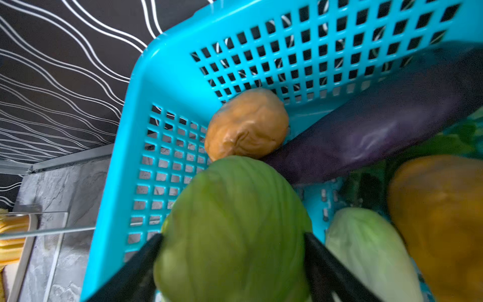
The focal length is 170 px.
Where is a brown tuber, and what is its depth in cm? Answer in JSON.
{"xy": [248, 122], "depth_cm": 13.9}
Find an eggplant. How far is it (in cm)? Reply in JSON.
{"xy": [378, 125], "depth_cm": 10.2}
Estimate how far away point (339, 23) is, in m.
0.108
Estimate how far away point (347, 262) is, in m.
0.095
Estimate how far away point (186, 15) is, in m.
0.129
